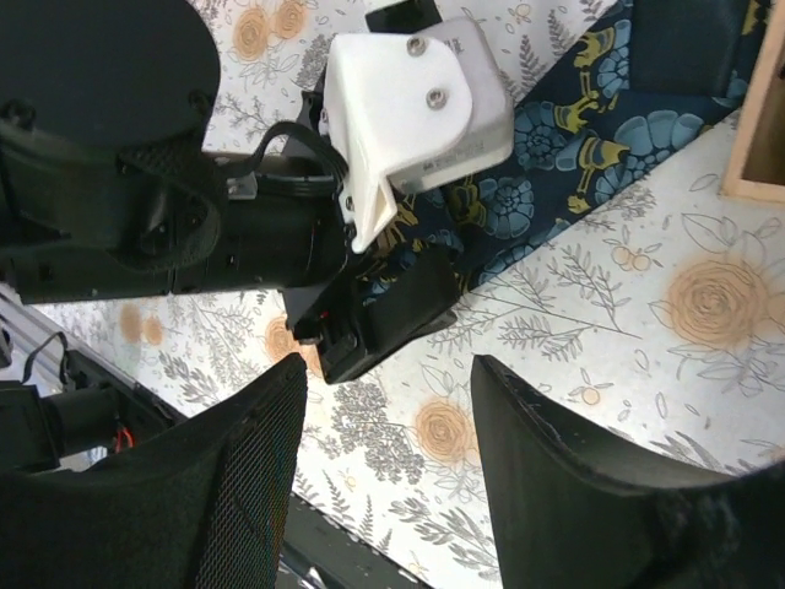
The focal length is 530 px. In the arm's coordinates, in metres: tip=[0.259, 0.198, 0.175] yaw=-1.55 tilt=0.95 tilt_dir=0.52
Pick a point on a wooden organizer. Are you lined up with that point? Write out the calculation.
Wooden organizer: pixel (761, 183)
Spot straight below the gripper: (568, 313)
Error right in the picture ~ 0.085 m
Error up in the picture ~ 0.057 m
Picture right, in the arm's axes = (cos(yaw), sin(yaw)) = (cos(-1.55), sin(-1.55)) = (0.021, -1.000)
Picture up, in the arm's axes = (-sin(yaw), cos(yaw)) = (1.000, 0.021)
Move = error right * picture right + error up * picture up = 0.085 * (0.021, -1.000) + 0.057 * (1.000, 0.021) = (0.059, -0.084) m
New position = tip + move = (0.259, 0.198) + (0.059, -0.084) = (0.318, 0.114) m
Distance to move = sqrt(0.059**2 + (-0.084)**2) = 0.103 m
Lined up (within 0.02 m)? 0.103 >= 0.02, so no
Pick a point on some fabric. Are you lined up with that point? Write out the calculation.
Fabric: pixel (599, 131)
Spot straight below the gripper: (568, 313)
Error right in the picture ~ 0.017 m
Error up in the picture ~ 0.093 m
Picture right, in the arm's axes = (cos(yaw), sin(yaw)) = (cos(-1.55), sin(-1.55)) = (0.021, -1.000)
Picture up, in the arm's axes = (-sin(yaw), cos(yaw)) = (1.000, 0.021)
Move = error right * picture right + error up * picture up = 0.017 * (0.021, -1.000) + 0.093 * (1.000, 0.021) = (0.093, -0.015) m
New position = tip + move = (0.259, 0.198) + (0.093, -0.015) = (0.352, 0.183) m
Distance to move = sqrt(0.093**2 + (-0.015)**2) = 0.094 m
Lined up (within 0.02 m)? 0.094 >= 0.02, so no
